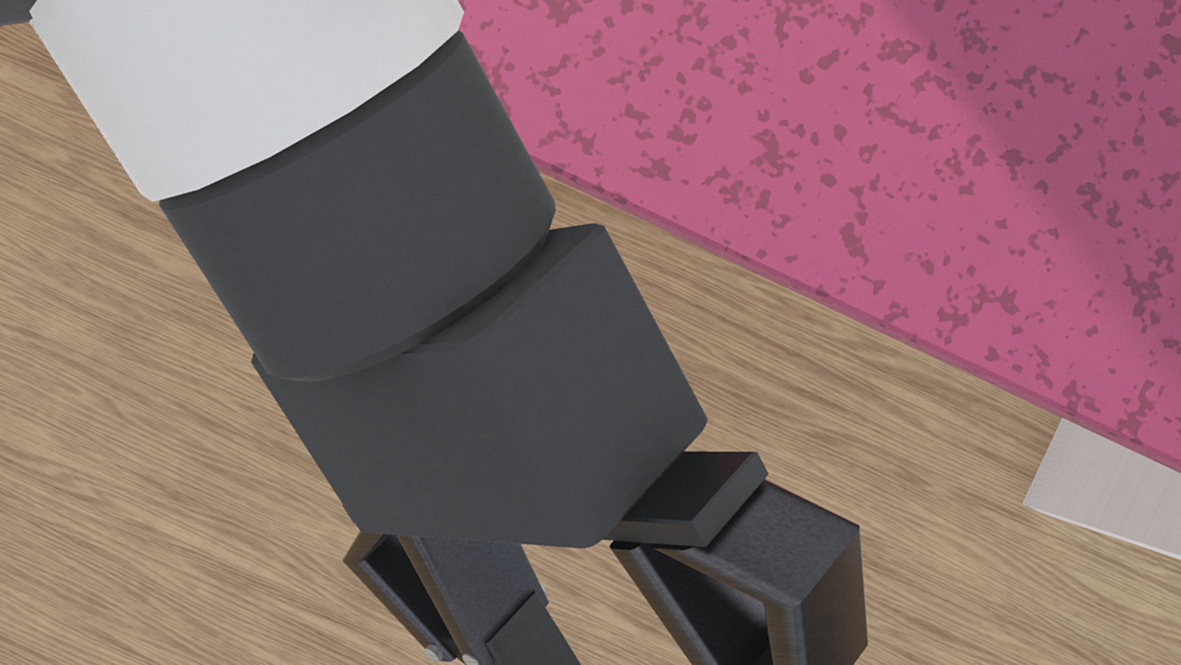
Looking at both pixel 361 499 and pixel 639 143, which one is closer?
pixel 361 499

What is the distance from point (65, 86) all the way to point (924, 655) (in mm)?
922

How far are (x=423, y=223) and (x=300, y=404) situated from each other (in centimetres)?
6.6

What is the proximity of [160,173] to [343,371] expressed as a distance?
47 millimetres

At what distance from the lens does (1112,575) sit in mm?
1472

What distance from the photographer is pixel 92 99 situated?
0.284 m

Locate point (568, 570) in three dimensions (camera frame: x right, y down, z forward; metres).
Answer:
(-0.019, 0.212, 1.472)

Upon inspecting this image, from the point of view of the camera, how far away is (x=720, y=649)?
0.314 m

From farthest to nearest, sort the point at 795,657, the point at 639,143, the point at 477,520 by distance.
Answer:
the point at 639,143 > the point at 477,520 > the point at 795,657

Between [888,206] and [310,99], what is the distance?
389 millimetres

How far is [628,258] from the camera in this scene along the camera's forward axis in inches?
58.16

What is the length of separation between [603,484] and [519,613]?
0.297 ft

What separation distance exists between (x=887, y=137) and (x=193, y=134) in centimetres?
39.8

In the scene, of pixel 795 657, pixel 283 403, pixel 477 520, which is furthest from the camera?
pixel 283 403

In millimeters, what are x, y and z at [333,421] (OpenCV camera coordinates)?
(-52, 18, 331)

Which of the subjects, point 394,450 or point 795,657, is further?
point 394,450

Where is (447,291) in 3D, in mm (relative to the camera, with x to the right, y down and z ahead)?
(-25, -7, 291)

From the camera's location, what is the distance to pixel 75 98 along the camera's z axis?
1.480 metres

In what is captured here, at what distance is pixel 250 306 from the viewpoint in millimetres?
297

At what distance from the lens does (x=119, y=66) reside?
0.274 m

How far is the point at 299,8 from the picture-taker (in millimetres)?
271

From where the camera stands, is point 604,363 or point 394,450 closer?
point 604,363

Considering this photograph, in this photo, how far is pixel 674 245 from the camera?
4.848 ft
